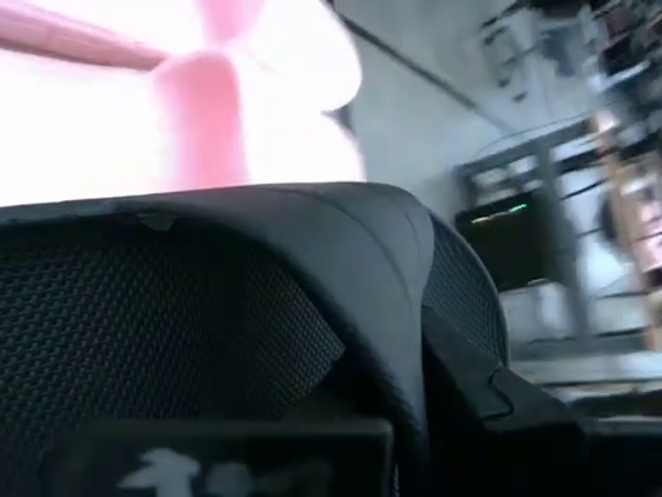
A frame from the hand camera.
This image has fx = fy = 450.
Checking the spot at pixel (563,171) against the spot at pixel (472,89), the farther from the camera turns out to be the spot at pixel (472,89).
The distance from the camera to the spot at pixel (549,340) is 2.43 m.
Between the spot at pixel (556,54) and the spot at pixel (472,89), the distance is 1.07 m.
The spot at pixel (120,105) lies at a distance from the spot at pixel (563,171) of about 2.78 m.
